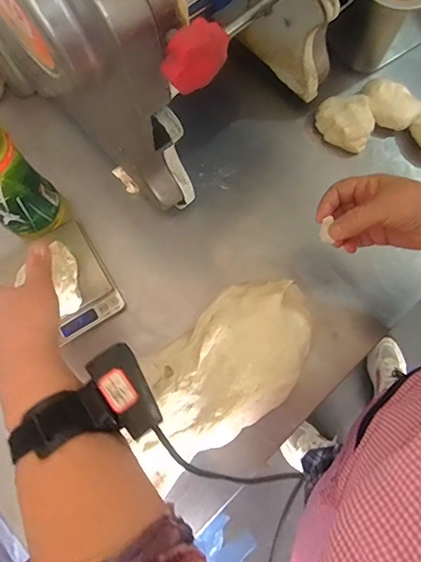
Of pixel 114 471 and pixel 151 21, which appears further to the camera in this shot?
pixel 114 471

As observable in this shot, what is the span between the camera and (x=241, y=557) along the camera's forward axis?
3.253 feet

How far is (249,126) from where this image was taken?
23.79 inches

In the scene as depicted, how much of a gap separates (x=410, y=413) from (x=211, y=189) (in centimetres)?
34.1

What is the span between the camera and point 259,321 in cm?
48.0

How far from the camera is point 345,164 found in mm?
593

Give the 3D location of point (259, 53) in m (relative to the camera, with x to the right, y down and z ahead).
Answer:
(0.064, -0.301, 0.569)

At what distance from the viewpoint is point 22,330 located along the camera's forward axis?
39.0 centimetres

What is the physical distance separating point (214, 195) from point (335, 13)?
0.251 m

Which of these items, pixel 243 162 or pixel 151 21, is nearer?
pixel 151 21

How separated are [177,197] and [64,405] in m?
0.255

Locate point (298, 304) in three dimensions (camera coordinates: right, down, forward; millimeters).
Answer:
(98, 25, 504)

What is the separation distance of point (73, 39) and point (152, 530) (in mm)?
314

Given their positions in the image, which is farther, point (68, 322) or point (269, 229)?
point (269, 229)

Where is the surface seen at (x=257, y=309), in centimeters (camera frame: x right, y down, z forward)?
(5.0, 2.8, 48.3)

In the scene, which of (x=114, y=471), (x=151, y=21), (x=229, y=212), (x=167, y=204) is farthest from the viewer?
(x=229, y=212)

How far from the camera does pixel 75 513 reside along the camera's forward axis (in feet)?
1.015

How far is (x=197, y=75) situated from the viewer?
0.272 metres

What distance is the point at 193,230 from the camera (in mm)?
580

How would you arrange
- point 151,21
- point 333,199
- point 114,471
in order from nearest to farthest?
point 151,21 → point 114,471 → point 333,199

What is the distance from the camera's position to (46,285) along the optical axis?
0.426 metres

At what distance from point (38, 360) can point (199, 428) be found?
0.555ft

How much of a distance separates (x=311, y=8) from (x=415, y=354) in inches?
41.44
